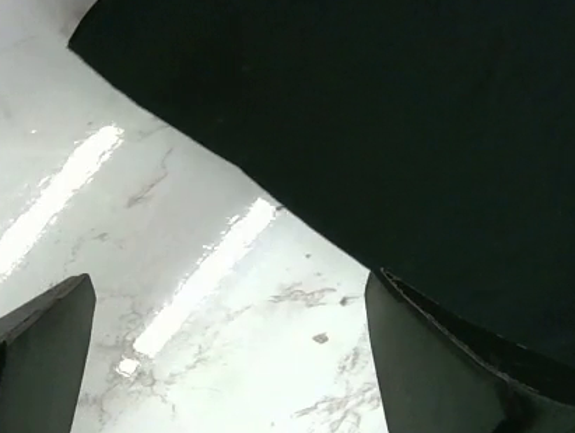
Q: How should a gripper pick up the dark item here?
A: Pinch it gently near a free edge and lift slowly so that it doesn't slip or bunch up.
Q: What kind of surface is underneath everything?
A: It's a shiny, pale surface with a grey marble-like pattern.
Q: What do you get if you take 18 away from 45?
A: Taking 18 away from 45 leaves 27.
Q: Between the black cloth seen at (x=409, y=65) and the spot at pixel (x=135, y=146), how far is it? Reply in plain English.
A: Roughly 13.4 cm in a straight line.
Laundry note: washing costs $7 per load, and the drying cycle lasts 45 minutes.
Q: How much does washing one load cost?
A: $7 per load
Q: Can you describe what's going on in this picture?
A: A large piece of very dark, plain material covers much of the upper right of the view. Two grey gripper fingers reach in from the bottom, and the right one is at the material's edge. Bright streaks of light reflect off the glossy surface below.
